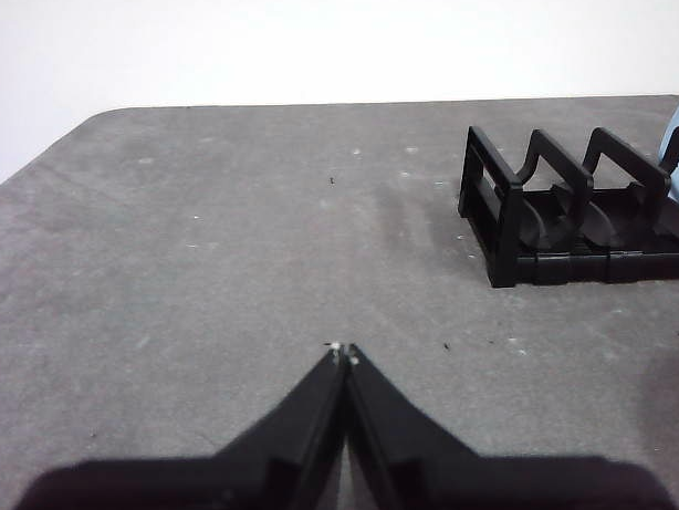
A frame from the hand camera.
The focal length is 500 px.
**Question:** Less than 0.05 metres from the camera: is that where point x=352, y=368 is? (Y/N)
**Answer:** N.

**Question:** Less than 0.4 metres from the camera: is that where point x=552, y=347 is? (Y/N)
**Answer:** Y.

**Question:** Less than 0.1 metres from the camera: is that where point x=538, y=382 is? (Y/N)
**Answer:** N.

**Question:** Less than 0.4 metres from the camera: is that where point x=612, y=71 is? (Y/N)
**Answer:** N.

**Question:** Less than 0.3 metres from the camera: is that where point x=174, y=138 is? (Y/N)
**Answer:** N.

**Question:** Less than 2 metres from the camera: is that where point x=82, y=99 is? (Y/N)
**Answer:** Y.

